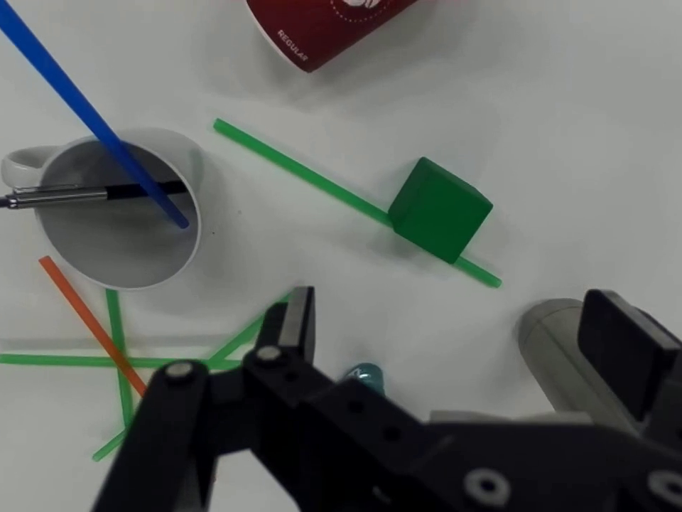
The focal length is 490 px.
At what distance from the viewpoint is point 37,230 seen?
37.9cm

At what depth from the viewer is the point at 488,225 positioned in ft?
1.239

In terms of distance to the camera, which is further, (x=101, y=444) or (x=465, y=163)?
(x=101, y=444)

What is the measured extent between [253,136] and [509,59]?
0.616 feet

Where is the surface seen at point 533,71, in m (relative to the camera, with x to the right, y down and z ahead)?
(0.134, -0.129, 0.337)

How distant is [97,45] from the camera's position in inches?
13.05

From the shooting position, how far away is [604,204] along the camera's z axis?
0.372 metres

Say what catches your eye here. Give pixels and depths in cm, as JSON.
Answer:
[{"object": "block", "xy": [442, 212], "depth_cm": 32.2}, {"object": "bottle", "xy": [558, 348], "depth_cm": 34.7}]

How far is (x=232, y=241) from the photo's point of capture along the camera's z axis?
38.2 cm

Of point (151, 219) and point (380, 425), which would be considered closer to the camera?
point (380, 425)

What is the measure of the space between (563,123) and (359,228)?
0.167 meters

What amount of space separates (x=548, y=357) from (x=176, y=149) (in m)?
0.293

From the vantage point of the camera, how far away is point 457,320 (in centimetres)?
40.8

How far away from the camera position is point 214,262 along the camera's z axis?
389 mm

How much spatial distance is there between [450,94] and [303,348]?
10.73 inches

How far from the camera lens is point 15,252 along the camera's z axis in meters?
0.385

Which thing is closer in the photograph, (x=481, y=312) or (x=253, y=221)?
(x=253, y=221)

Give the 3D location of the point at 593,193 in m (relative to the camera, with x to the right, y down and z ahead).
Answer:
(0.193, -0.048, 0.368)
